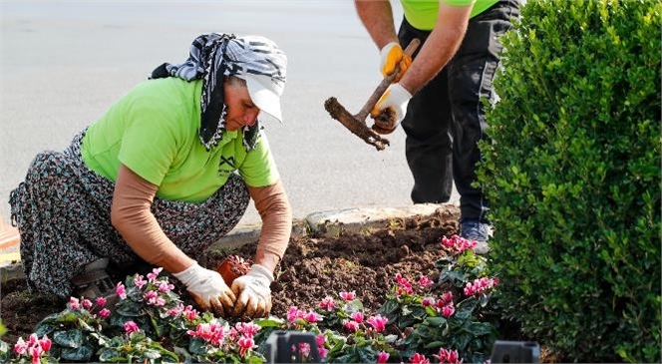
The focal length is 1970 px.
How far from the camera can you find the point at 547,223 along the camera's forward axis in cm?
543

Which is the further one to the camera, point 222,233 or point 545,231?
point 222,233

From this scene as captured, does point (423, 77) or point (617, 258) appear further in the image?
point (423, 77)

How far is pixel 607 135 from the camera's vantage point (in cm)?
523

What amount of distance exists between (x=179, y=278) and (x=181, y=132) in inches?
21.3

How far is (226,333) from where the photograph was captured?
6.17 meters

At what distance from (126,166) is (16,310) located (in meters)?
0.91

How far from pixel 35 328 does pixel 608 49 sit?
7.39ft

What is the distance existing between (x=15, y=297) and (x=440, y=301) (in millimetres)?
1891

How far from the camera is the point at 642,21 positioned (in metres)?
5.29

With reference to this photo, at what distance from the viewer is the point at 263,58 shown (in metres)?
6.75

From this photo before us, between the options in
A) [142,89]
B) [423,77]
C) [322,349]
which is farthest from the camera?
[423,77]

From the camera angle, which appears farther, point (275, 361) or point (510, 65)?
point (510, 65)

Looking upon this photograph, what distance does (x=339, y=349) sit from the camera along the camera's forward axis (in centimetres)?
600

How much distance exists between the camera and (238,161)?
289 inches

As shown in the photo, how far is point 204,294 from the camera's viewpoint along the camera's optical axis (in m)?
6.90

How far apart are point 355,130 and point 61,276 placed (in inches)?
55.9

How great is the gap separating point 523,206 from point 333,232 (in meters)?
3.28

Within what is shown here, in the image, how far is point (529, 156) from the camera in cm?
561

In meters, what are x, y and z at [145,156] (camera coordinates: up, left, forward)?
(0.09, 0.64, 6.74)

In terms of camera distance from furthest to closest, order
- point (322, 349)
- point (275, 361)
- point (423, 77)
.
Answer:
point (423, 77) → point (322, 349) → point (275, 361)

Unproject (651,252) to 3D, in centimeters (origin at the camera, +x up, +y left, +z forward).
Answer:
(-18, -81, 501)

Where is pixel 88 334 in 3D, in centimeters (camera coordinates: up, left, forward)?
(-48, 77, 626)
